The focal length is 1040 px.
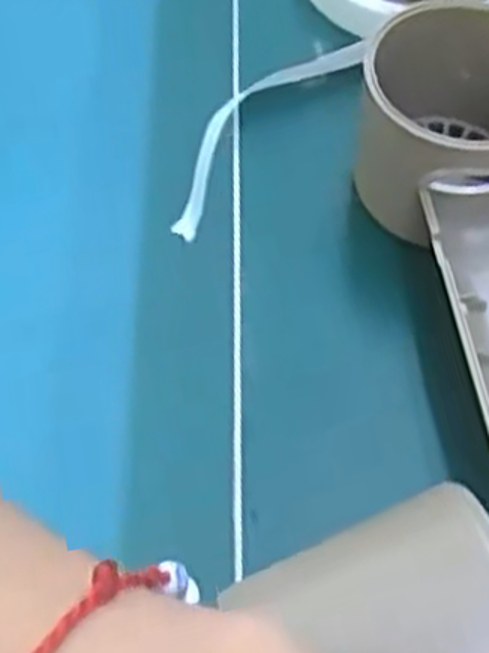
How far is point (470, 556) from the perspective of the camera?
8.26 inches

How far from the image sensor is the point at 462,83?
1.036 feet

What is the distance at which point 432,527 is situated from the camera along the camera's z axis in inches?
8.49

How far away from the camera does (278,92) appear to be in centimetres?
34.7

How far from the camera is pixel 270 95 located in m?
0.347

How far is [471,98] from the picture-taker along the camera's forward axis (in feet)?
1.055

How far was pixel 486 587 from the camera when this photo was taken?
207 mm

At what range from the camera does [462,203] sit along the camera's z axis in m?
0.289

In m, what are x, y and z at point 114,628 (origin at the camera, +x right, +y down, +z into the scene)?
(-0.021, 0.049, 0.181)

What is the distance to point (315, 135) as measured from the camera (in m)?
0.339
